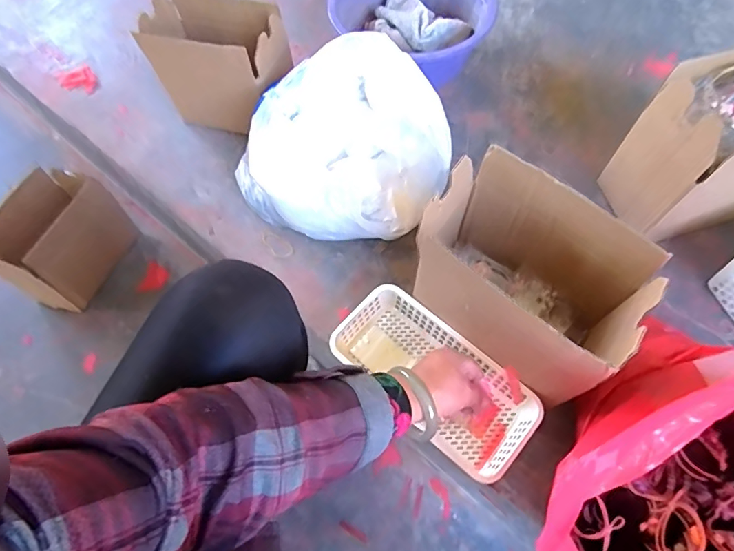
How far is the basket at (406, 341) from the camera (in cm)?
61.7
